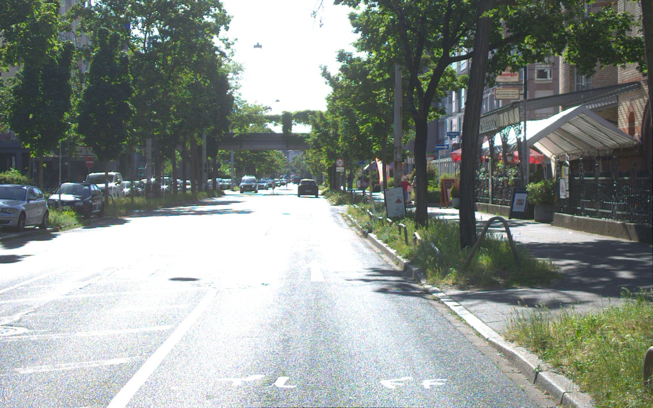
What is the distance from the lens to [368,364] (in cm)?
987

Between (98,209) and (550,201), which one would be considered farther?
(98,209)

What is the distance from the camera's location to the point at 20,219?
113 feet

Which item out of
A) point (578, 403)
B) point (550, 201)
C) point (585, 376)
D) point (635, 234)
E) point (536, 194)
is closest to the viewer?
point (578, 403)

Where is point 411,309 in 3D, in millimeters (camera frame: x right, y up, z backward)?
(1059, -1340, -14262)

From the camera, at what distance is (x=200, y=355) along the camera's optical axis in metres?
10.3

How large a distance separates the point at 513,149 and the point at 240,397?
33987mm

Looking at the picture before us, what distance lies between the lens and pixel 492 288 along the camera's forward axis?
55.1 feet

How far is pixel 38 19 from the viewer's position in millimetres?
30869

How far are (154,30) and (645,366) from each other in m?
63.9

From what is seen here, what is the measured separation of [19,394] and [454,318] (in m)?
6.47

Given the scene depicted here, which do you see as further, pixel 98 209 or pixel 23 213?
pixel 98 209

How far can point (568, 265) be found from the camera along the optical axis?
18.7 meters

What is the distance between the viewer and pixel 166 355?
10268 mm

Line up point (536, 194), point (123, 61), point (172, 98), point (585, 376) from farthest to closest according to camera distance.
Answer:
point (172, 98) > point (123, 61) > point (536, 194) > point (585, 376)

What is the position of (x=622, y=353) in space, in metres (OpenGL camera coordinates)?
(2.24, -1.14, -8.75)

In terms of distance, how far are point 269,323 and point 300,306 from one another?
1.83 m

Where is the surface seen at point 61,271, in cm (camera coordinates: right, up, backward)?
(-443, -119, -1961)

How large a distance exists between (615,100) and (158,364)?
34459 millimetres

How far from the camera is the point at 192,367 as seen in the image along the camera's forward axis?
956 centimetres

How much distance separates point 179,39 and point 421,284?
51200 millimetres

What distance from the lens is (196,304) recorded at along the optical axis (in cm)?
1465

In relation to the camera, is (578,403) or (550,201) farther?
(550,201)
